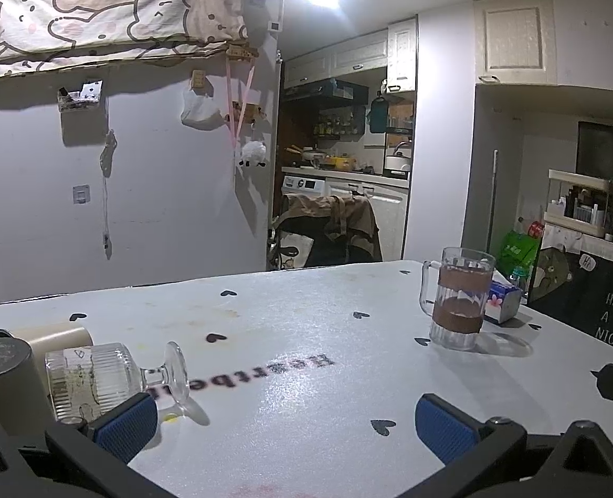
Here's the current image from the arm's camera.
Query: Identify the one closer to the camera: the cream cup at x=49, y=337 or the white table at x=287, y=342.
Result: The cream cup.
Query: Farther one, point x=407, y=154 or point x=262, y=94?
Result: Point x=407, y=154.
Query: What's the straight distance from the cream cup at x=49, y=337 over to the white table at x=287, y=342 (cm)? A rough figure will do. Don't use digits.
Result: Twenty-nine centimetres.
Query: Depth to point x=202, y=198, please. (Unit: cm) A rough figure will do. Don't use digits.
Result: One hundred twenty-nine centimetres.
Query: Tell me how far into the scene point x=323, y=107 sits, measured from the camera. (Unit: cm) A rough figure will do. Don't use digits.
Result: Three hundred fifty-six centimetres.
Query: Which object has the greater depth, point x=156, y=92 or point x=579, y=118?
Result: Point x=579, y=118.
